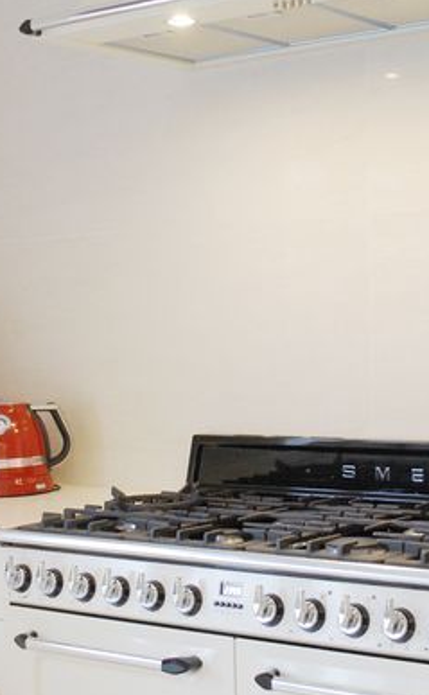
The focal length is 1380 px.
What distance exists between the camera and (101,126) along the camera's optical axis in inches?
125

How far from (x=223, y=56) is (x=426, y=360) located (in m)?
0.77

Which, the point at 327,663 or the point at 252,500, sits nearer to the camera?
the point at 327,663

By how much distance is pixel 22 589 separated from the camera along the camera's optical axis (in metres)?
2.47

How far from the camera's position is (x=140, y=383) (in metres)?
3.11

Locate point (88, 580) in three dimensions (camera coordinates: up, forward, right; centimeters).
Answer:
(-40, 235, -22)

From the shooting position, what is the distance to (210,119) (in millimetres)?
2982

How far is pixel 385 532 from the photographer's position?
89.6 inches

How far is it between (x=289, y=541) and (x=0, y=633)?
2.36 ft

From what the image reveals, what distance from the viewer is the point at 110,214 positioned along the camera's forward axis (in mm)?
3156

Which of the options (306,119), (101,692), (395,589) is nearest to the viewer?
(395,589)

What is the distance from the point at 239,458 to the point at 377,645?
0.90 metres

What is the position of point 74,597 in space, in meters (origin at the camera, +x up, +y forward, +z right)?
(-0.43, 2.37, -0.24)

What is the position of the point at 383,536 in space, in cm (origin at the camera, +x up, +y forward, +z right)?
(-30, 222, 27)

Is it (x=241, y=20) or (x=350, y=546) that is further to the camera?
(x=241, y=20)

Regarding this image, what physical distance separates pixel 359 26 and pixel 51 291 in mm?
1041

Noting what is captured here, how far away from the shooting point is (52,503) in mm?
2912

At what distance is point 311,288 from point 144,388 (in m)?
0.50

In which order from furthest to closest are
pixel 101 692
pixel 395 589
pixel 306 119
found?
pixel 306 119, pixel 101 692, pixel 395 589

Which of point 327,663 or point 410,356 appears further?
point 410,356

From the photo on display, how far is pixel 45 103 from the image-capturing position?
10.7 ft

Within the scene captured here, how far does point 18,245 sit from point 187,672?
141 cm

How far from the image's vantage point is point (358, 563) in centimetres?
203
